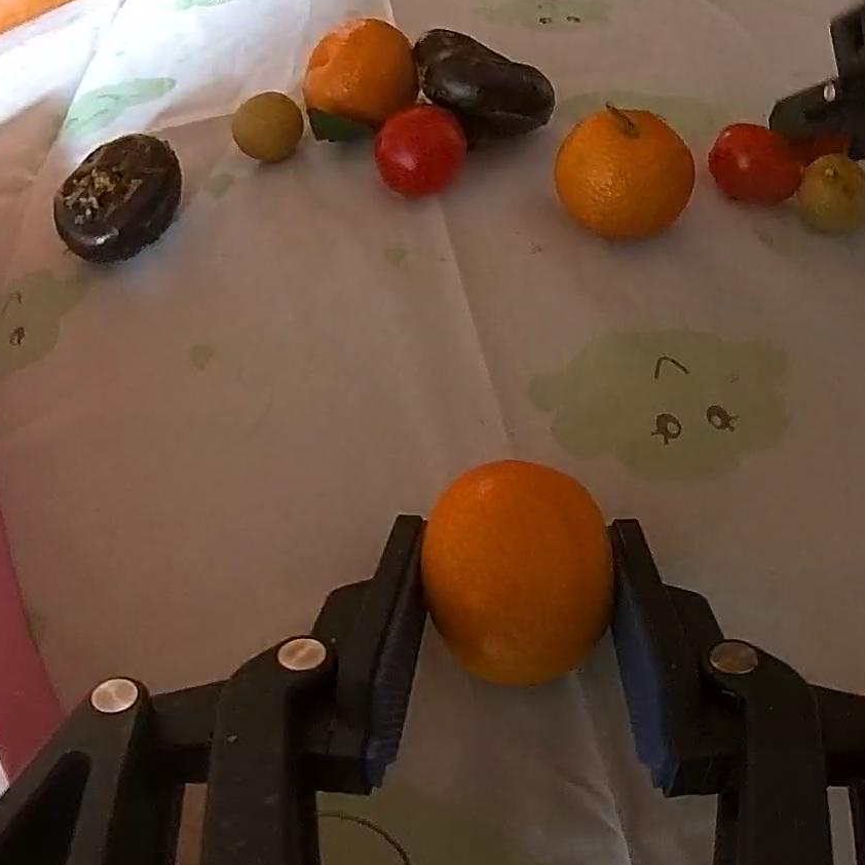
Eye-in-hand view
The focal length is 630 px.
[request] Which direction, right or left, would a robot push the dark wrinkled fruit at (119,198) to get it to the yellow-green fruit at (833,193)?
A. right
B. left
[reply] A. right
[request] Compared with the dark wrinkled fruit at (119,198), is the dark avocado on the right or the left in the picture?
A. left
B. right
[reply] B. right
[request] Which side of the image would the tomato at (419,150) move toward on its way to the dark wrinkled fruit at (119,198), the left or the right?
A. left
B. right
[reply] A. left
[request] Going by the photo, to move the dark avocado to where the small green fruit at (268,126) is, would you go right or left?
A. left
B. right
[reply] A. left
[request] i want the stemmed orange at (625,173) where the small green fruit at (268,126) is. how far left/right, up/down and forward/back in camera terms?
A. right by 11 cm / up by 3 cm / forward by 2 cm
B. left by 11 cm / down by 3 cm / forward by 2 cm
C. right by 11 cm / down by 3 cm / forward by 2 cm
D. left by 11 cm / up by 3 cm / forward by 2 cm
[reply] D. left by 11 cm / up by 3 cm / forward by 2 cm
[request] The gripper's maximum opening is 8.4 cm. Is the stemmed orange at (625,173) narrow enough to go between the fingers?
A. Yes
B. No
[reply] A. Yes
